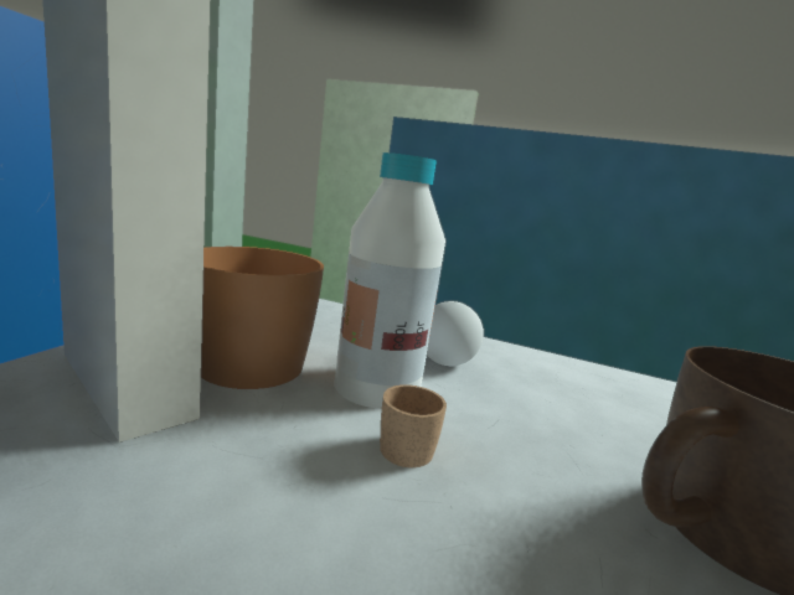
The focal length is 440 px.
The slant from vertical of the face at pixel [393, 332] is 0 degrees.
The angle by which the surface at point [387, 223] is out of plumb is 27 degrees.
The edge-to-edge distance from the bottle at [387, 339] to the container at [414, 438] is 2.4 centimetres.
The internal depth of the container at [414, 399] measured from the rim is 2.6 centimetres.
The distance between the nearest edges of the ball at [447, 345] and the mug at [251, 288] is 7.8 centimetres.
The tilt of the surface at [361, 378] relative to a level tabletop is 89 degrees.
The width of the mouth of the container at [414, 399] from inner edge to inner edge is 2.7 centimetres.
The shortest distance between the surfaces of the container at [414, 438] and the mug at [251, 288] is 7.1 centimetres.
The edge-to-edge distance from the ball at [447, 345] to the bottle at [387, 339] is 2.1 centimetres.
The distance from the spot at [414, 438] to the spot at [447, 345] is 11.2 centimetres.
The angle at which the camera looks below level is 15 degrees.
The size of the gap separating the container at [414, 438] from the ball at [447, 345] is 8.2 centimetres.
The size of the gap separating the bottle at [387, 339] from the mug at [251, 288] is 1.5 centimetres.
